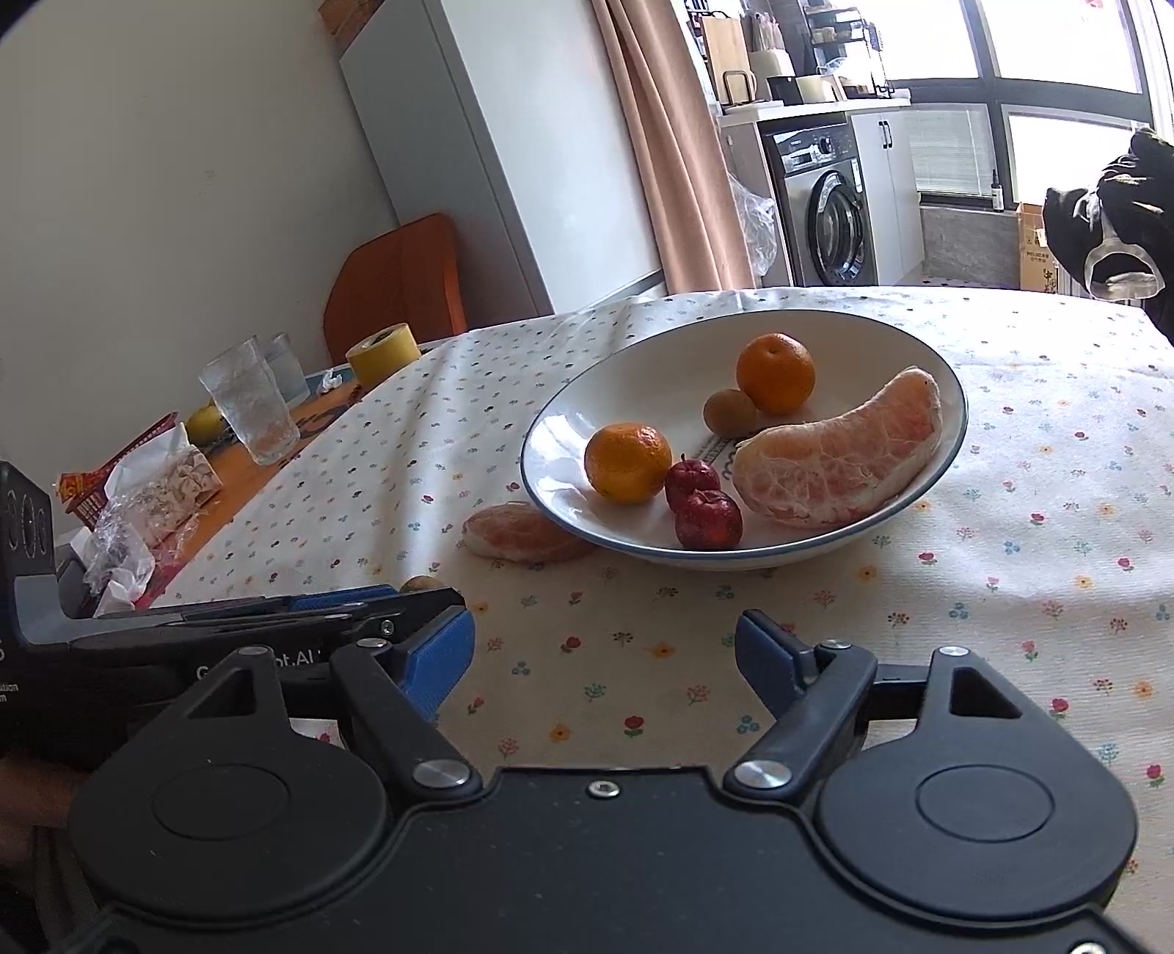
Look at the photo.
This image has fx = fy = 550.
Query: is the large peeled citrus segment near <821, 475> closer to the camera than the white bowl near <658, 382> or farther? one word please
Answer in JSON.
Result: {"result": "closer"}
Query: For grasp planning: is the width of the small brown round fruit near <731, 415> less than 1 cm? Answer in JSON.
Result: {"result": false}
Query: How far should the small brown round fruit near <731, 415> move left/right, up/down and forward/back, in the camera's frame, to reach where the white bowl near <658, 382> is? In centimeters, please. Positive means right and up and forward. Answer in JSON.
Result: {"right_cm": -3.2, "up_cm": 2.5, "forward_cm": 4.8}
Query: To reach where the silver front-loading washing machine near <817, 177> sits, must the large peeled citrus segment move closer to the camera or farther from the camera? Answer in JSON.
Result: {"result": "farther"}
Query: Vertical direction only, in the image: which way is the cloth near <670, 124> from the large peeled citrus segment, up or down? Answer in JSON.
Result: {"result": "up"}
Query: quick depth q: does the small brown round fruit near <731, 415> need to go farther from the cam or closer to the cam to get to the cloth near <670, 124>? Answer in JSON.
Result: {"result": "farther"}
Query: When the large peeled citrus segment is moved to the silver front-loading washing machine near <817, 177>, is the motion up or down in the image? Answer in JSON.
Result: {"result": "up"}
